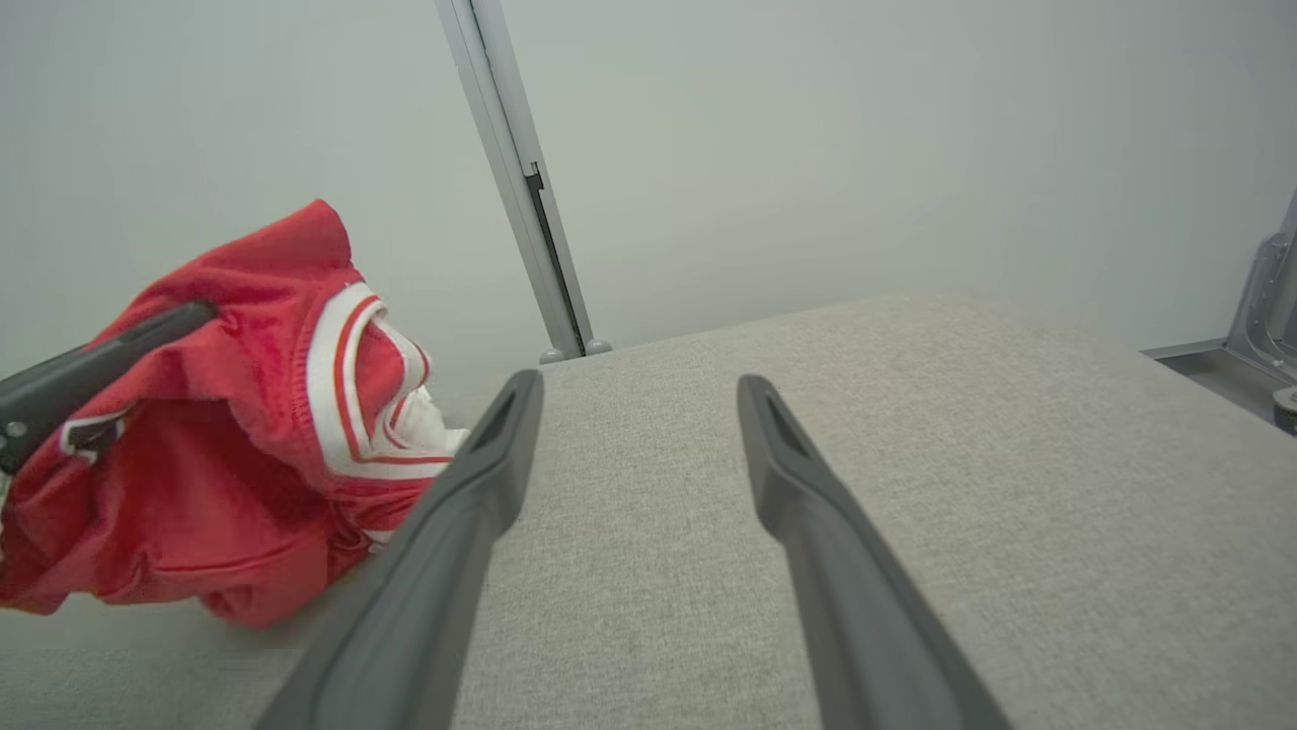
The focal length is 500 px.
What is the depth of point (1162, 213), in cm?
62.5
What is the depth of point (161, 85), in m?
0.552
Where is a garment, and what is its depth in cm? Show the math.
Position in the image: (224, 457)
Endpoints: (113, 322), (296, 611)
Size in the image = sqrt((296 - 113)^2 + (611 - 322)^2) = 342 px
Physical size ≈ 14.1 cm
Distance = focal length * physical size / size in the image = 500 * 14.1 / 342 = 20.6 cm
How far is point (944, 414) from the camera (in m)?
0.271
